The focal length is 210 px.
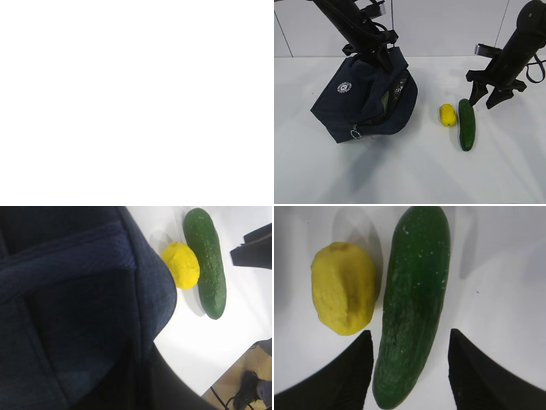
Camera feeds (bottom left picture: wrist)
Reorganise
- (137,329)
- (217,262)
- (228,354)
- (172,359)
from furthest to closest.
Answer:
1. (228,354)
2. (172,359)
3. (217,262)
4. (137,329)

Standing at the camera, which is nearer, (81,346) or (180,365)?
(81,346)

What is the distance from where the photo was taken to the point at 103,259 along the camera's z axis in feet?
0.334

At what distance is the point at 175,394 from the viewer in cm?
7.0

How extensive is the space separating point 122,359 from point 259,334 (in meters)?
0.418

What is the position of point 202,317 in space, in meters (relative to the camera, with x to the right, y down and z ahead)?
(0.110, 0.016, 0.354)

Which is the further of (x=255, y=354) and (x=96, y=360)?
(x=255, y=354)

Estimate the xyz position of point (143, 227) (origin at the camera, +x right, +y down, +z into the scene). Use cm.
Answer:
(1.0, -10.8, 28.0)

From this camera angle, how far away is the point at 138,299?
0.101 m

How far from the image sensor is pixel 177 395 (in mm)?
70

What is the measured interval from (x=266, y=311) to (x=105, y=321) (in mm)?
424

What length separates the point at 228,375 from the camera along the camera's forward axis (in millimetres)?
1618

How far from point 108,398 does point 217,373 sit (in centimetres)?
36.6

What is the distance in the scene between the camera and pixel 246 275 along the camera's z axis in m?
0.390

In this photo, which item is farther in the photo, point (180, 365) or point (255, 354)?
point (255, 354)

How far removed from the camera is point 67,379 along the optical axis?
0.112m

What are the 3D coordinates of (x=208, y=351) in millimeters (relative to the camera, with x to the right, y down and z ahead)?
(124, 75, 368)

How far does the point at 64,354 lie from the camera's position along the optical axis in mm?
111

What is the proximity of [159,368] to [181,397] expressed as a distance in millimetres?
21

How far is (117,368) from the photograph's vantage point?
8.8 centimetres

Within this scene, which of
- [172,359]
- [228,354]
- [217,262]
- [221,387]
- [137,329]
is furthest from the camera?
[221,387]

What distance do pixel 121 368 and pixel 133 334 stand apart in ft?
0.065

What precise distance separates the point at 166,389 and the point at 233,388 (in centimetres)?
185.2
